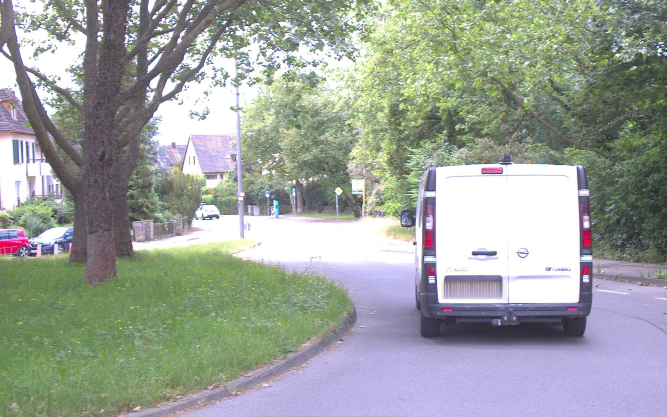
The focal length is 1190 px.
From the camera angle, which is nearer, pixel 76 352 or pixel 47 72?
pixel 76 352

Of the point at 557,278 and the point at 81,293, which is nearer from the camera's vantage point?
the point at 557,278

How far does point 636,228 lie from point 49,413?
2305cm

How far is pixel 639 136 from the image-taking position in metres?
34.7

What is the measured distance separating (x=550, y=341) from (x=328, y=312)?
2543 mm

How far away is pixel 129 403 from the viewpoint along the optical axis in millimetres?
8368

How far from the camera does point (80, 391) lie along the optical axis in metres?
8.10

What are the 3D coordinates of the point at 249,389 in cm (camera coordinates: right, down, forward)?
(-66, 150, 968)

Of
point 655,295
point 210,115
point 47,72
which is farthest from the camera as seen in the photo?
point 210,115

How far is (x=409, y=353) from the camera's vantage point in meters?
12.0

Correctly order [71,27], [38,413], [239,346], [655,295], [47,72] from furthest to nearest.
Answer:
[71,27] → [47,72] → [655,295] → [239,346] → [38,413]

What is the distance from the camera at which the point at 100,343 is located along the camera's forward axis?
10.9 m

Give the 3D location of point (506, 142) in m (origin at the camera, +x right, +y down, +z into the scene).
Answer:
(6.10, -2.15, 41.50)

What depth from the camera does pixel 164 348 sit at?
10.4 meters

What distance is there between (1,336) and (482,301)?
478cm

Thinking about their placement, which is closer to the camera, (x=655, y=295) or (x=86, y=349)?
(x=86, y=349)

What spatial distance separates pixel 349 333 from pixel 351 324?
0.45 ft

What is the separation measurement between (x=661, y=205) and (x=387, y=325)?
1410 cm

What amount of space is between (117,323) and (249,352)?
2223mm

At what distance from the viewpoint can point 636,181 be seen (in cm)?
2835

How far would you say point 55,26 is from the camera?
3281 cm

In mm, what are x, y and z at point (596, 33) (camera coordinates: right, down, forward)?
(6496, -4150, 29143)

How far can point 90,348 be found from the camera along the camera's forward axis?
1057 centimetres
